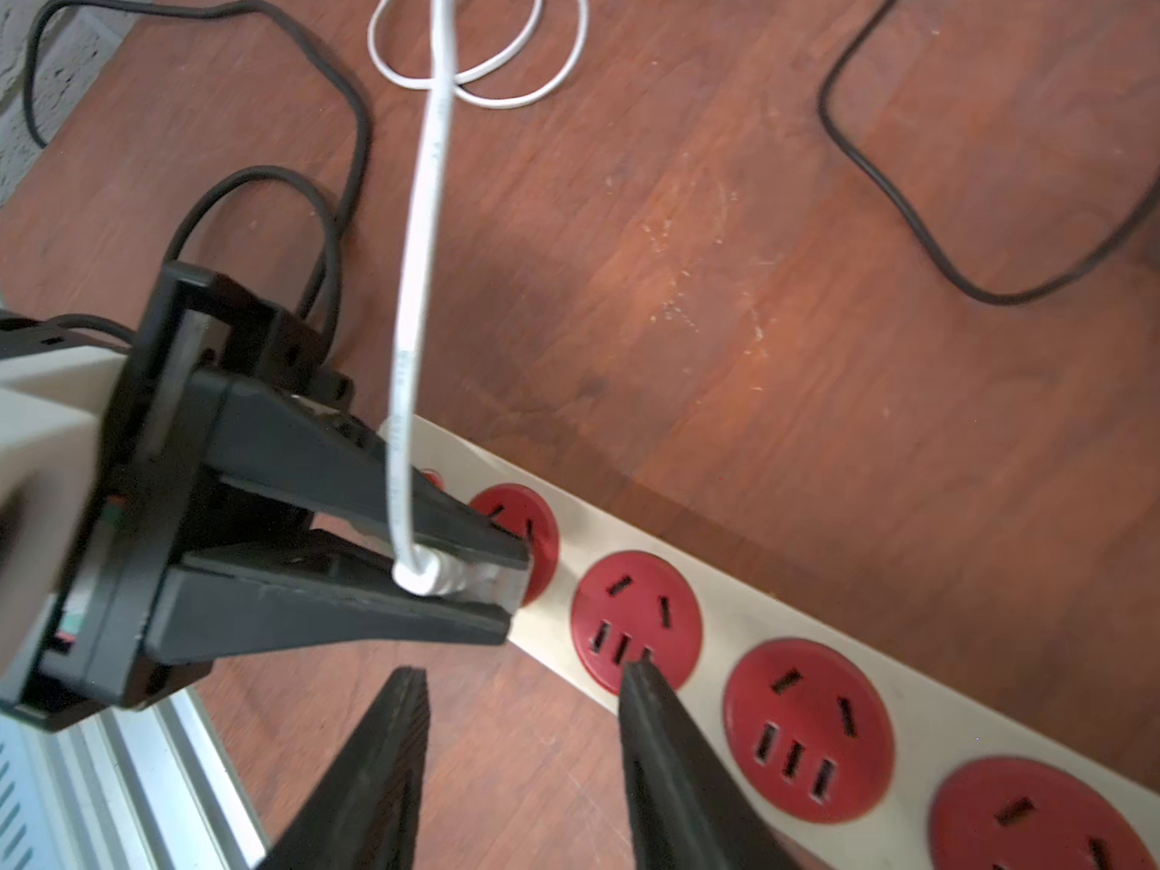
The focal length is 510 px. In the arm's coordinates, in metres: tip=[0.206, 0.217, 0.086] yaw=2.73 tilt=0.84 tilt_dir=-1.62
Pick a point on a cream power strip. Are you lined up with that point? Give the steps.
Cream power strip: pixel (890, 772)
Going straight down, the gripper lands at: (598, 662)
Gap right in the image ≈ 0.064 m
Gap up in the image ≈ -0.017 m
Image right, in the arm's axes = (cos(yaw), sin(yaw)) = (cos(2.73), sin(2.73)) = (-0.916, 0.400)
Image up, in the arm's axes = (-sin(yaw), cos(yaw)) = (-0.400, -0.916)
Move = gap right · image right + gap up · image up = 0.064 · (-0.916, 0.400) + (-0.017) · (-0.400, -0.916) = (-0.052, 0.041) m
Goal = tip + move = (0.206, 0.217) + (-0.052, 0.041) = (0.154, 0.258) m
Length of the move = √((-0.052)² + 0.041²) = 0.066 m
Lined up (within 0.02 m)? 0.066 ≥ 0.02, so no
